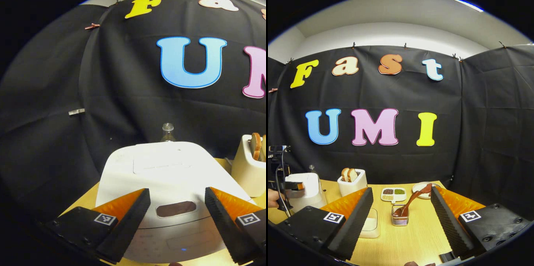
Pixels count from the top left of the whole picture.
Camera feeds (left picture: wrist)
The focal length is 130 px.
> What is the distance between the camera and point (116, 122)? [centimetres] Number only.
72.9
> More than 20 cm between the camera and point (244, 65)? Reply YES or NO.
YES.
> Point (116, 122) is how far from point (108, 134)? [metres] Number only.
0.112
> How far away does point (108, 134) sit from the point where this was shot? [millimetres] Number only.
787
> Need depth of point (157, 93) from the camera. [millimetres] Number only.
549
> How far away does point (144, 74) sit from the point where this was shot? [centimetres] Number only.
55.0
